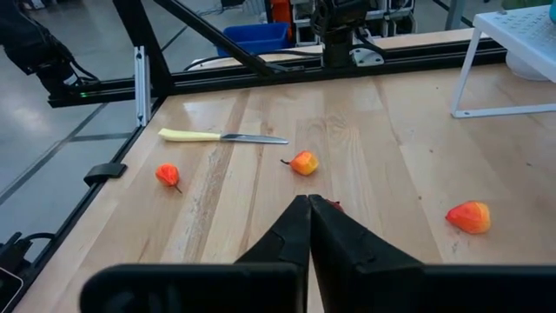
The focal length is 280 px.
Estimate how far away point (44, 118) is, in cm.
245.7
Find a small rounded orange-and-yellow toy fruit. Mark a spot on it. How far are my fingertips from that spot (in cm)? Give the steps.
Where the fingertips would meet: pixel (306, 206), depth ≈ 10.9 cm
Small rounded orange-and-yellow toy fruit: pixel (304, 164), depth ≈ 34.8 cm
Forward = object depth − fingertip depth = 34.8 − 10.9 = 23.9 cm
Right of the fingertips ≈ 2.1 cm
Down from the fingertips ≈ -1.0 cm
Distance = √(forward² + right² + down²) = √(23.9² + 2.1² + (-1.0)²) = 24.0 cm
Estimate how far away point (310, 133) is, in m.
0.424
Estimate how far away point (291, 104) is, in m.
0.494
